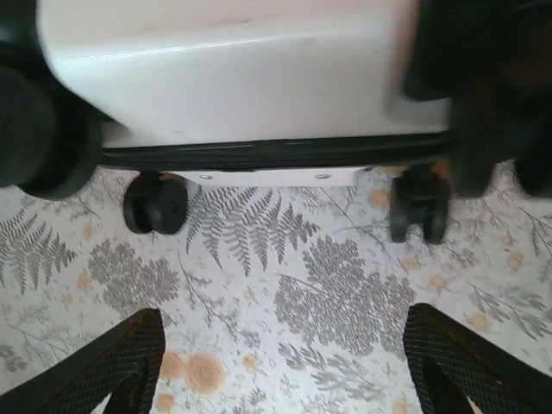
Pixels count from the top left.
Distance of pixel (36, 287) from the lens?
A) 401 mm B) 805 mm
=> A) 401 mm
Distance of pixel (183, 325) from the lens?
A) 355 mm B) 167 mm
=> A) 355 mm
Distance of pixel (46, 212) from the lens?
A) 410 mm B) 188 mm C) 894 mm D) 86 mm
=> A) 410 mm
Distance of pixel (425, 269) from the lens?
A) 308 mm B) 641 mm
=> A) 308 mm
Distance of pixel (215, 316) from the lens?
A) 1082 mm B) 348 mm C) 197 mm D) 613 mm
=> B) 348 mm
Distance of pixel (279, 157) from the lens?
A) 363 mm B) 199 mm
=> B) 199 mm
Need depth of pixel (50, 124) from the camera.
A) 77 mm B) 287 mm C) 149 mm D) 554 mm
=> C) 149 mm
